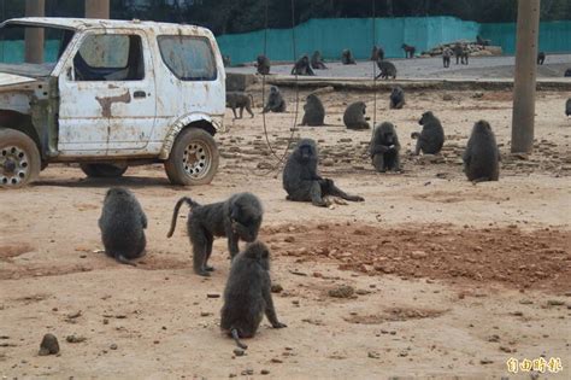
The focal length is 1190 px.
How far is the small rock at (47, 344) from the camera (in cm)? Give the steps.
Edges: (48, 333), (48, 355)
Real size ≈ 14.1 cm
Apparent size = 355 - 333 = 22 px
Distance = focal length * real size / apparent size = 1190 * 14.1 / 22 = 762.7 cm
